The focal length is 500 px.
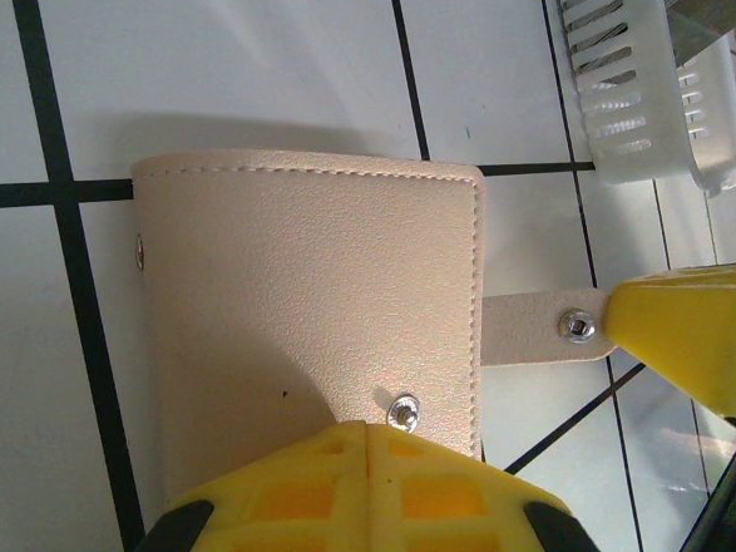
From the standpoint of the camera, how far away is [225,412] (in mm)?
81

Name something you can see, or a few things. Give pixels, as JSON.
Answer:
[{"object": "clear tray", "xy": [632, 83]}]

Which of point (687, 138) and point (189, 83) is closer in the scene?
point (189, 83)

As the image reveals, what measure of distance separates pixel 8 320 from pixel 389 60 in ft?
0.38

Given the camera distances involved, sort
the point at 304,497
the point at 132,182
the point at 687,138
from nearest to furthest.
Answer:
the point at 304,497, the point at 132,182, the point at 687,138

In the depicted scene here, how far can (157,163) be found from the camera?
80 millimetres

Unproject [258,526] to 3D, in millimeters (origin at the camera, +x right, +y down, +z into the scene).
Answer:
(-13, 30, 59)

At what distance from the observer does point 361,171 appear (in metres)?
0.09

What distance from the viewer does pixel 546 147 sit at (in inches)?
7.97

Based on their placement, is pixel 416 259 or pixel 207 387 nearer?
pixel 207 387

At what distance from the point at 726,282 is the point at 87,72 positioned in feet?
0.51

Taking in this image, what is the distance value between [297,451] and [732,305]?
109 millimetres

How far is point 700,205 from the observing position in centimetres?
34.2

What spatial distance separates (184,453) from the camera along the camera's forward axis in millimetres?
81

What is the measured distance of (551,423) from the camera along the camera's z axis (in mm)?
185

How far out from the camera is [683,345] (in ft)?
0.42

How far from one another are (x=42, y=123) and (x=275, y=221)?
4.4cm

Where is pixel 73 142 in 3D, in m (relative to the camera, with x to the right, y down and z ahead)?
(-0.053, -0.024, 0.086)
